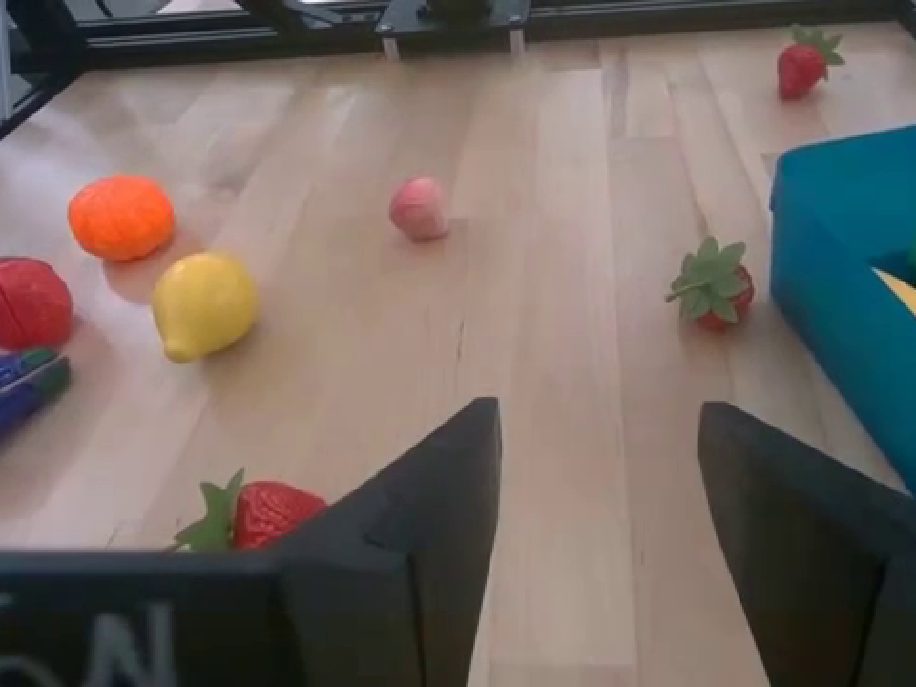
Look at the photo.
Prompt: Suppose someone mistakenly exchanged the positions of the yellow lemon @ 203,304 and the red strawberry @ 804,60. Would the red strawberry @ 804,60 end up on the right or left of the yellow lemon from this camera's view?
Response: left

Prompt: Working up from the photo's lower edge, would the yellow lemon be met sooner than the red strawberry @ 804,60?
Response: yes

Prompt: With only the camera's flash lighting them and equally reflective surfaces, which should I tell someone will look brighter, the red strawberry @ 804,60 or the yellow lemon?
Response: the yellow lemon

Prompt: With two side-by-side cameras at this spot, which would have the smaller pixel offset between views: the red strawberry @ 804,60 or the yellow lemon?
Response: the red strawberry

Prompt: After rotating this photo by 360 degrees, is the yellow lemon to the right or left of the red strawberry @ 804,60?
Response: left

